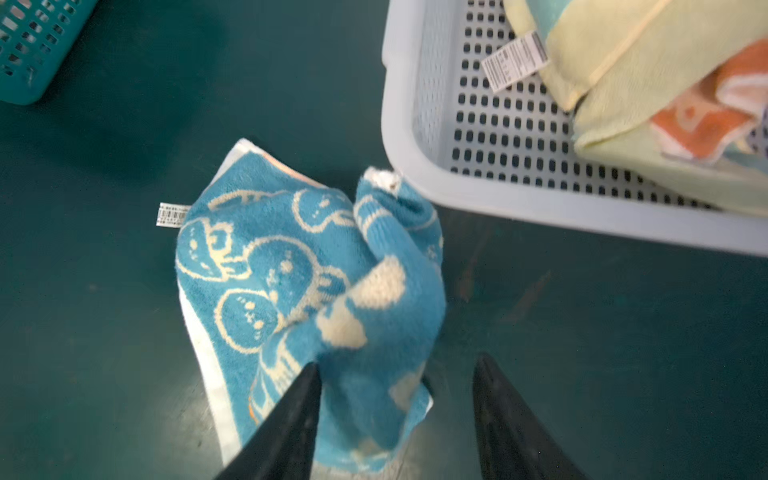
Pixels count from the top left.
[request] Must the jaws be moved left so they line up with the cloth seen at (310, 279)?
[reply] Yes
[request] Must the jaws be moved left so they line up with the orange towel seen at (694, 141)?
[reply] No
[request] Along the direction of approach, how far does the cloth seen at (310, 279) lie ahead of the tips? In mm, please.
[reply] Roughly 58 millimetres ahead of the tips.
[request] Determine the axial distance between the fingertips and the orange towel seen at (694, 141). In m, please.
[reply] Looks like 0.121 metres.
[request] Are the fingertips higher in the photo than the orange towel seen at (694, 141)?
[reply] No.
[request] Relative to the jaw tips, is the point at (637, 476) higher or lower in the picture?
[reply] The point at (637, 476) is lower in the picture.
